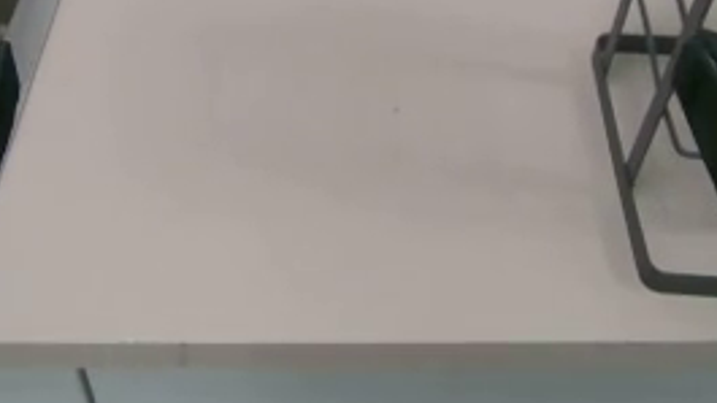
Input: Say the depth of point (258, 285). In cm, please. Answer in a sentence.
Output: In this image, the depth of point (258, 285) is roughly 35.3 cm.
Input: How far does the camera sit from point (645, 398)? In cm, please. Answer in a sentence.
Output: Relative to the camera, point (645, 398) sits at a depth of 40.4 cm.
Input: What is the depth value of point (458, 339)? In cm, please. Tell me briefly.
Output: The z-distance from the camera to point (458, 339) is 34.2 cm.
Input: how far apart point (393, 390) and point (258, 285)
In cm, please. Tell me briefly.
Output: The distance of point (393, 390) from point (258, 285) is about 7.8 cm.
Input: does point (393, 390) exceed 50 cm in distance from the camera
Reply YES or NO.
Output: NO
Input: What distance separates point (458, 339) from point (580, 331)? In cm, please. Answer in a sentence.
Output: Measured in 3D, the distance from point (458, 339) to point (580, 331) is 4.7 cm.
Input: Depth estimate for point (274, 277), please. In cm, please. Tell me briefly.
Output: Judging by eye, point (274, 277) is 35.6 cm from the camera.
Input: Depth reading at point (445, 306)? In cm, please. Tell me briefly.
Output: The scene depth at point (445, 306) is 35.2 cm.
